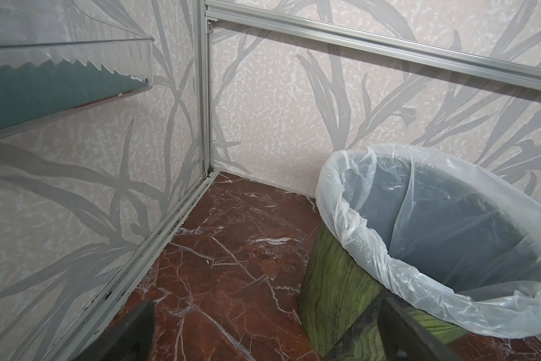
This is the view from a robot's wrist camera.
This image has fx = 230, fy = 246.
1. How far do the arm's fingertips sit from the wavy green bin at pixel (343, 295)?
~0.217 metres
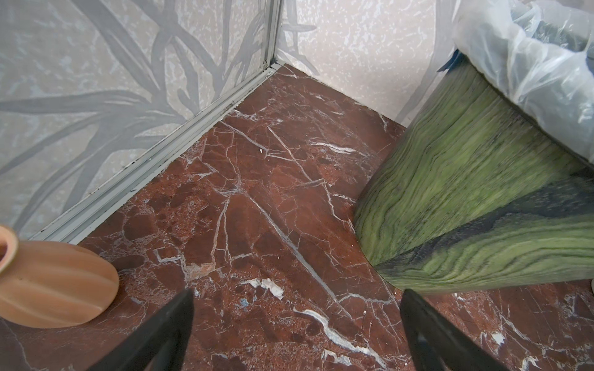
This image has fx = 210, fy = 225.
2. How far do the arm's fingertips sit from the wavy green bin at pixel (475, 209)?
~0.167 metres
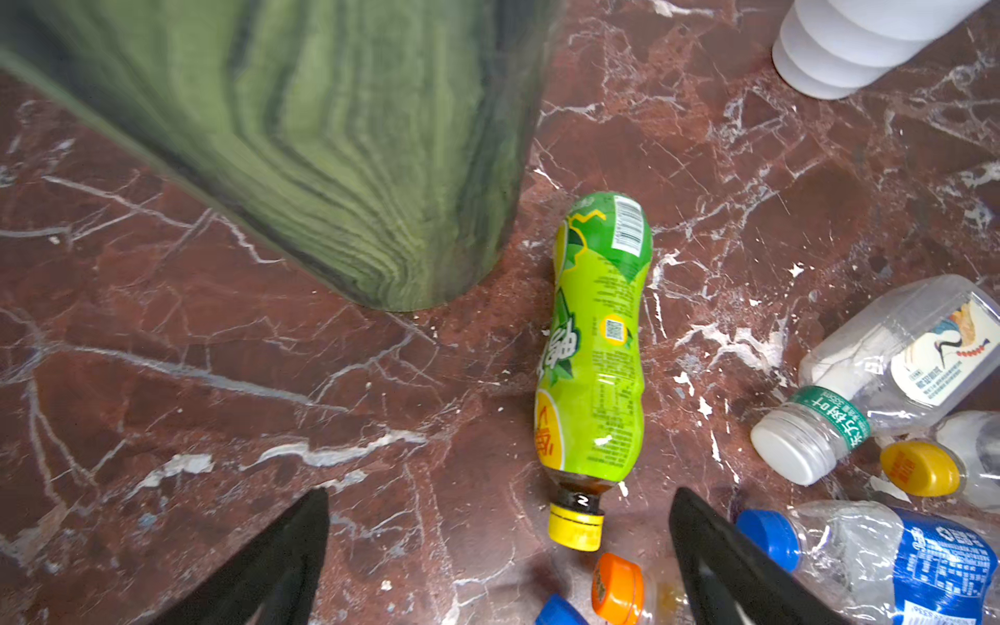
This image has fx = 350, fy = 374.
3. How far do the arm's fingertips sit from the blue cap at pixel (765, 526)?
~0.216 metres
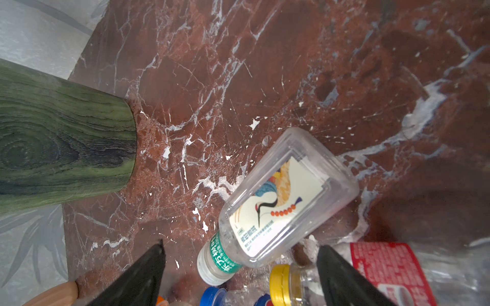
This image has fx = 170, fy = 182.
4. How far do the arm's fingertips sit from the bottle at pixel (298, 186)?
~0.052 metres
